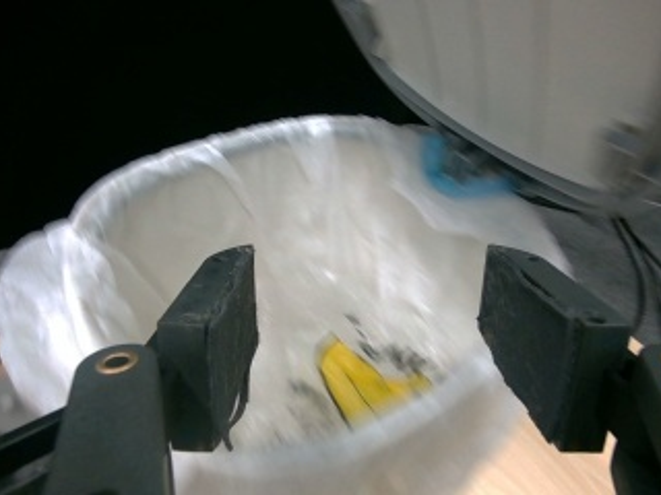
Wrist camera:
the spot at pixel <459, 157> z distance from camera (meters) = 0.245
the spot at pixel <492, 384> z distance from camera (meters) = 0.163
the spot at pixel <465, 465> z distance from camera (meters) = 0.205
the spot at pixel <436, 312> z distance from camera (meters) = 0.293
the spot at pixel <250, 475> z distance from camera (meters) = 0.131
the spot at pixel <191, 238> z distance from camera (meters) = 0.274
